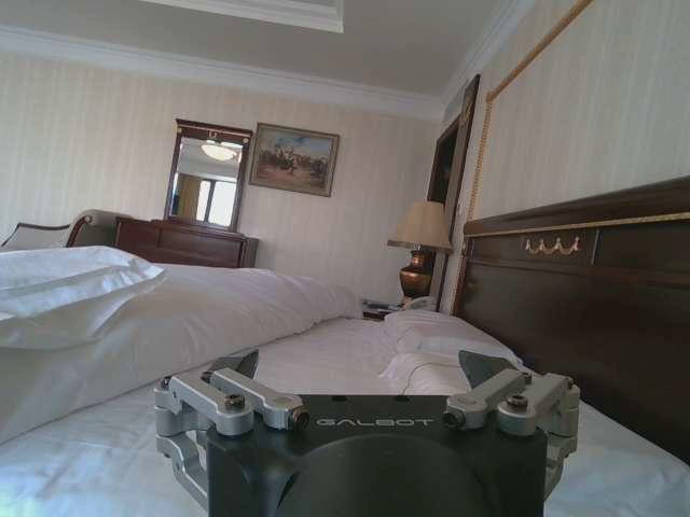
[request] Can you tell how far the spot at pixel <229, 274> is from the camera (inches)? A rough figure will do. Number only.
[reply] 53
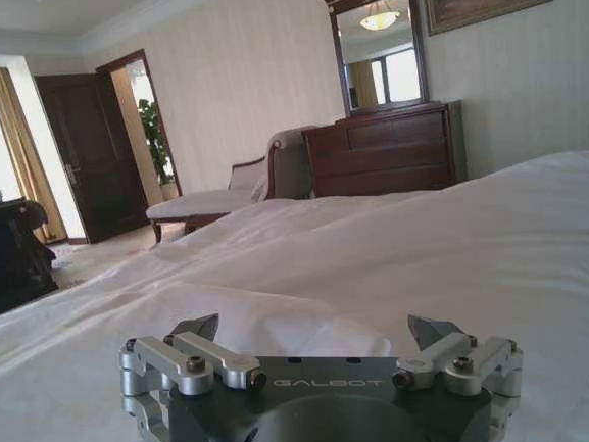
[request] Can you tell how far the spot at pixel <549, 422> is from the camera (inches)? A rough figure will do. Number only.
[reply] 13
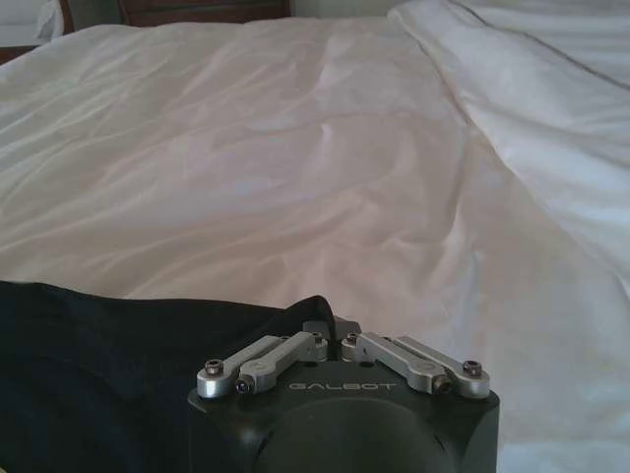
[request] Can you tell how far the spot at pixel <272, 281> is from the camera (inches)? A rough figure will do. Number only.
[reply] 14
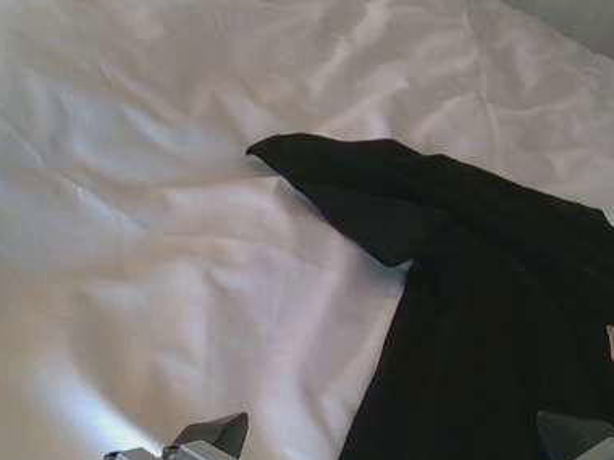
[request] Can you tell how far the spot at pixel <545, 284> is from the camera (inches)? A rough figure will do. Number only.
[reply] 19
